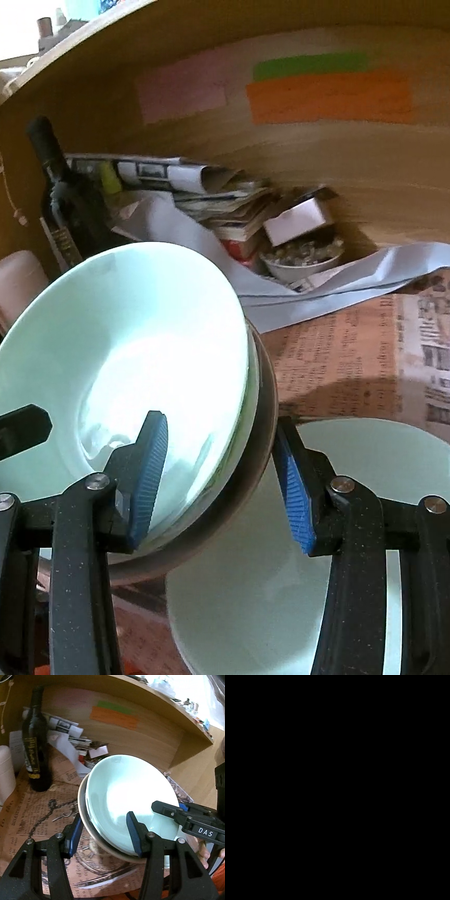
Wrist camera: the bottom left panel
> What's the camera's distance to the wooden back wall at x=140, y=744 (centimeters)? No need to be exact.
Roughly 49 cm from the viewpoint.
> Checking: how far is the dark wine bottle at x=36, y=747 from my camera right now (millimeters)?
Around 187 mm.
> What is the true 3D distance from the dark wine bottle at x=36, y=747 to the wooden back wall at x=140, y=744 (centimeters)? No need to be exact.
My estimate is 45 cm.
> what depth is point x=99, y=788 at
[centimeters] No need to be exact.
The depth is 15 cm.
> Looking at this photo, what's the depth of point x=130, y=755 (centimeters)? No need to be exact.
52 cm, roughly.
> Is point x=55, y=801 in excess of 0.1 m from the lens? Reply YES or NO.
YES
